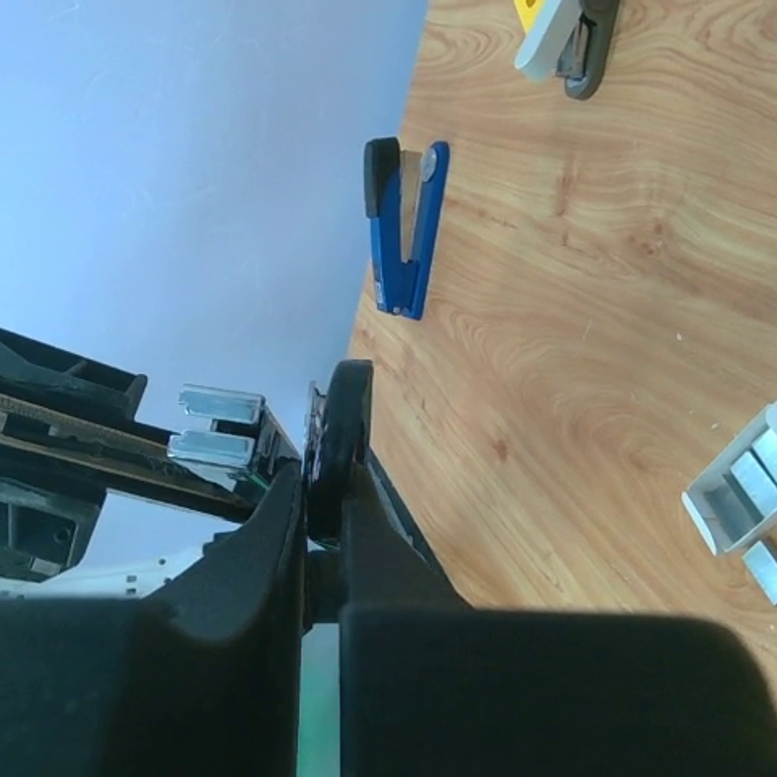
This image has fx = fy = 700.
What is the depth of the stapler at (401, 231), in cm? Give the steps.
True size ≈ 13.8 cm
Edges: (395, 315), (407, 151)
Apparent size = √((407 − 395)² + (315 − 151)²) = 164 px
Distance = focal length × true size / apparent size = 700 × 13.8 / 164 = 58.9 cm
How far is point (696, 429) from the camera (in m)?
0.314
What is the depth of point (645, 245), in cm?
35.7
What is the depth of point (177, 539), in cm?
88.6
